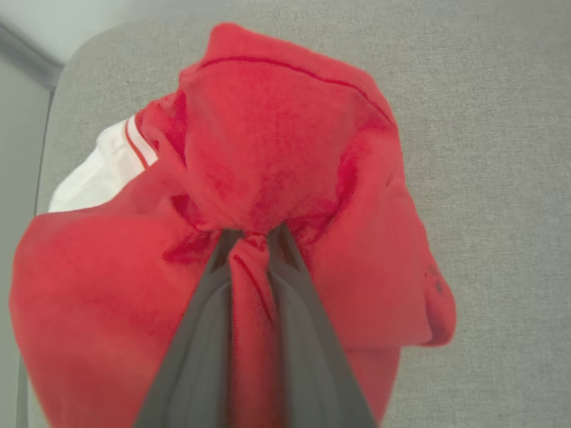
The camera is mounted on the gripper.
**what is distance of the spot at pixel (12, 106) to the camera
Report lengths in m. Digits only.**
0.461

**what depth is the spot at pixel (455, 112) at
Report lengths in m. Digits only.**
0.236

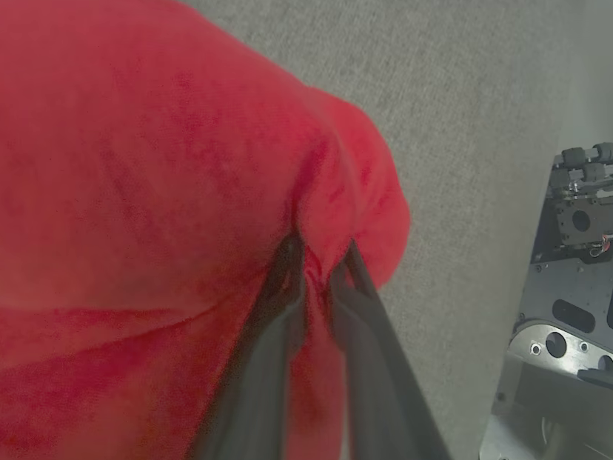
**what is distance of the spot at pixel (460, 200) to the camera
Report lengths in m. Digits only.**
0.159

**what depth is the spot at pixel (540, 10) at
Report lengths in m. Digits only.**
0.186

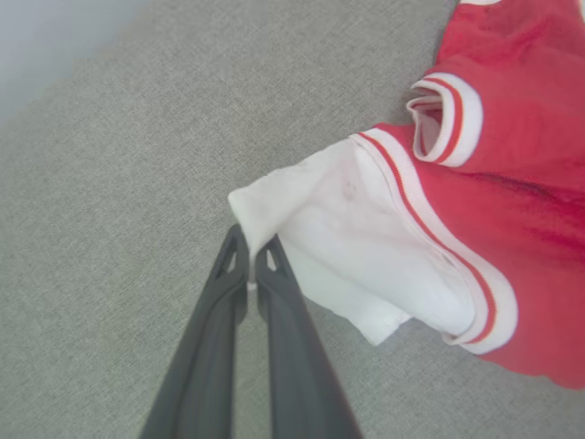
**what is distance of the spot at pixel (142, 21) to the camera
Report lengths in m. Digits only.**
0.239

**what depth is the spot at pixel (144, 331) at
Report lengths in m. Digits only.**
0.183

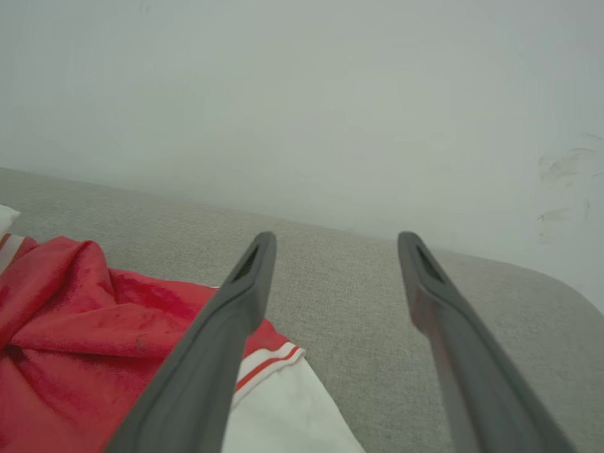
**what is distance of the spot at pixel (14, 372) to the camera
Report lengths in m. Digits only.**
0.197

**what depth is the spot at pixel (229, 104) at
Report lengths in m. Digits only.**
0.555

